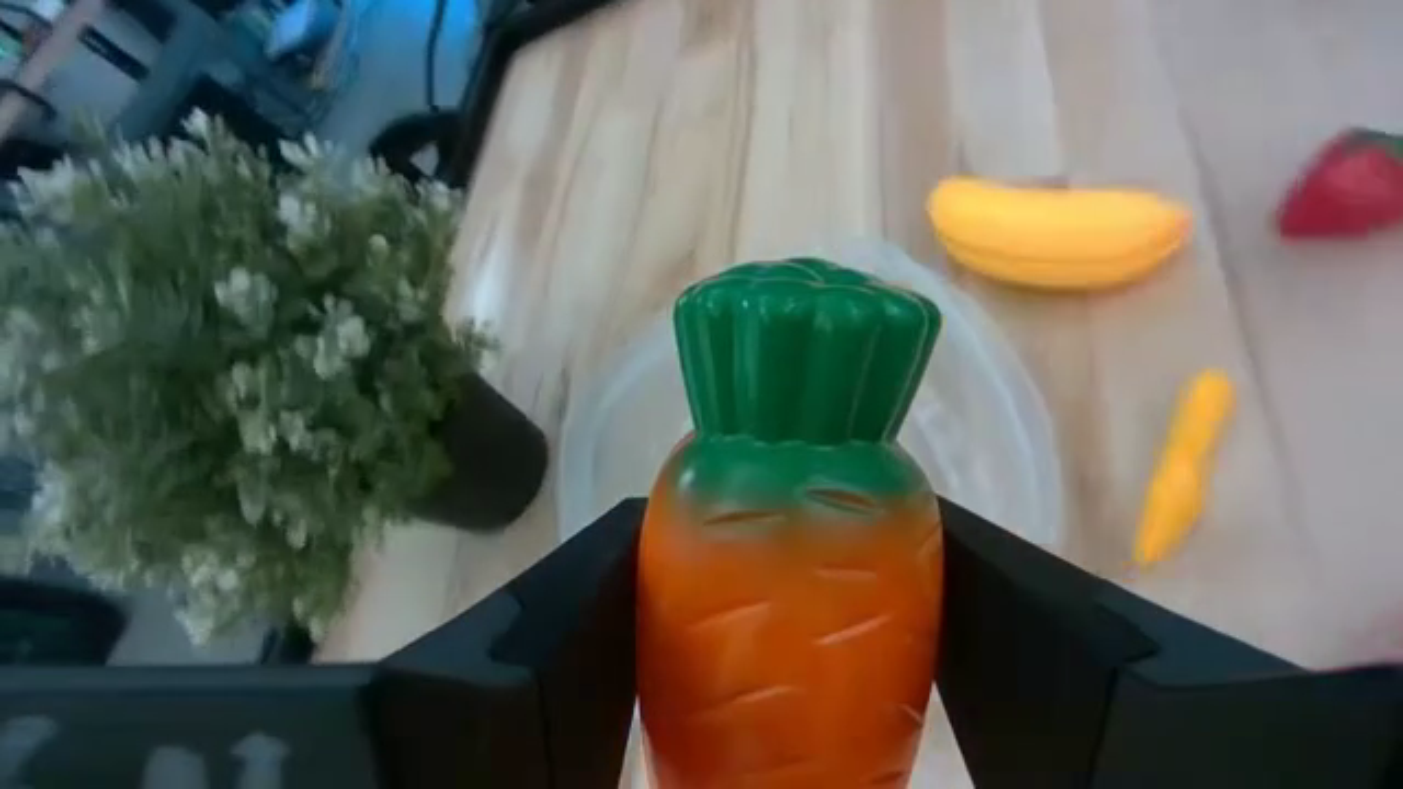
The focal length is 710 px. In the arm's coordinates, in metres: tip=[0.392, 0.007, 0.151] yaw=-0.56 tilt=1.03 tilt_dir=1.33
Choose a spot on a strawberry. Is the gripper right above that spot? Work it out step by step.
Strawberry: at (1342, 200)
Where the gripper would land: (774, 526)
Offset right in the picture ≈ 0.148 m
Offset up in the picture ≈ 0.135 m
Picture right, in the arm's axes = (cos(yaw), sin(yaw)) = (cos(-0.56), sin(-0.56)) = (0.847, -0.531)
Picture up, in the arm's axes = (-sin(yaw), cos(yaw)) = (0.531, 0.847)
Move = offset right × picture right + offset up × picture up = 0.148 × (0.847, -0.531) + 0.135 × (0.531, 0.847) = (0.197, 0.036) m
Goal = tip + move = (0.392, 0.007) + (0.197, 0.036) = (0.589, 0.043) m
Distance to move = √(0.197² + 0.036²) = 0.200 m
Lined up (within 0.02 m)? 0.200 ≥ 0.02, so no
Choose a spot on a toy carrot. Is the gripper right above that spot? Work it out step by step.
Toy carrot: at (792, 570)
Where the gripper would land: (774, 526)
Offset right in the picture ≈ 0.012 m
Offset up in the picture ≈ -0.017 m
Picture right, in the arm's axes = (cos(yaw), sin(yaw)) = (cos(-0.56), sin(-0.56)) = (0.847, -0.531)
Picture up, in the arm's axes = (-sin(yaw), cos(yaw)) = (0.531, 0.847)
Move = offset right × picture right + offset up × picture up = 0.012 × (0.847, -0.531) + (-0.017) × (0.531, 0.847) = (0.001, -0.021) m
Goal = tip + move = (0.392, 0.007) + (0.001, -0.021) = (0.393, -0.014) m
Distance to move = √(0.001² + (-0.021)²) = 0.021 m
Lined up (within 0.02 m)? 0.021 ≥ 0.02, so no
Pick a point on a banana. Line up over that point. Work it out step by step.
Banana: at (1059, 239)
Where the gripper would land: (774, 526)
Offset right in the picture ≈ 0.068 m
Offset up in the picture ≈ 0.150 m
Picture right, in the arm's axes = (cos(yaw), sin(yaw)) = (cos(-0.56), sin(-0.56)) = (0.847, -0.531)
Picture up, in the arm's axes = (-sin(yaw), cos(yaw)) = (0.531, 0.847)
Move = offset right × picture right + offset up × picture up = 0.068 × (0.847, -0.531) + 0.150 × (0.531, 0.847) = (0.137, 0.091) m
Goal = tip + move = (0.392, 0.007) + (0.137, 0.091) = (0.529, 0.098) m
Distance to move = √(0.137² + 0.091²) = 0.164 m
Lined up already (within 0.02 m)? 0.164 ≥ 0.02, so no
